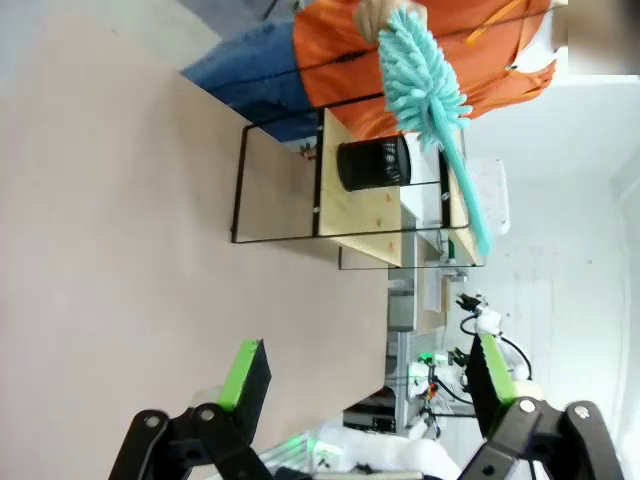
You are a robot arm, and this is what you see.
> Does a 20 centimetres opening suffice to grasp the black cup at (370,164) across its width?
Yes
> longest dimension the black cup at (370,164)
Report lengths in cm. No need to be exact.
Approximately 11 centimetres
> Depth of the black cup at (370,164) from the viewer (cm)? No need to be exact.
Approximately 54 centimetres
